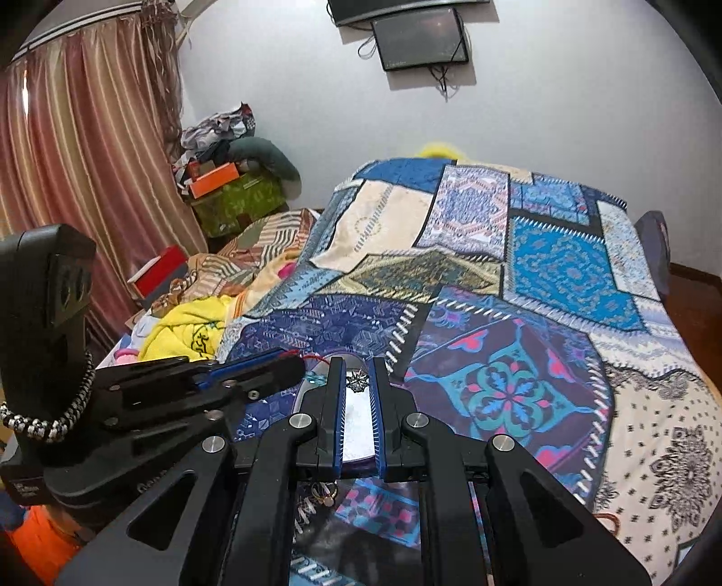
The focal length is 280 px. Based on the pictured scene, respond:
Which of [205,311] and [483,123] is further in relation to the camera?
[483,123]

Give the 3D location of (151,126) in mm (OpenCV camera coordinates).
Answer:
(-1325, -1135, 1217)

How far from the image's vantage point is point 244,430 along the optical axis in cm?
22.3

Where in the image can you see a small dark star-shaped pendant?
(358, 382)

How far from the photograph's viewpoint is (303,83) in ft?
3.854

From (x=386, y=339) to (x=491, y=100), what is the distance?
1.249 m

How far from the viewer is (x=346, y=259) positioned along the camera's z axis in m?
0.491

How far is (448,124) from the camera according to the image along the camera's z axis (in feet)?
3.476

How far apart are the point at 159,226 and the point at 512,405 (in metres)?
1.919

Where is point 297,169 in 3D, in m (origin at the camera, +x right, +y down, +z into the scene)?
(-0.341, -0.801, 1.577)

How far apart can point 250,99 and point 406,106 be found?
0.993 m

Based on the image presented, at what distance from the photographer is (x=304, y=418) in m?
0.077

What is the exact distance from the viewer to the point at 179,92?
1371mm

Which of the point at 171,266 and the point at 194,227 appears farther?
the point at 194,227

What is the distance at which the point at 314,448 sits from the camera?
0.069m

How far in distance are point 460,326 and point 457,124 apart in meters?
1.213

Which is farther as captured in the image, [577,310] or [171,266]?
[171,266]

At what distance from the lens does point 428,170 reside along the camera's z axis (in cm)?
62.2
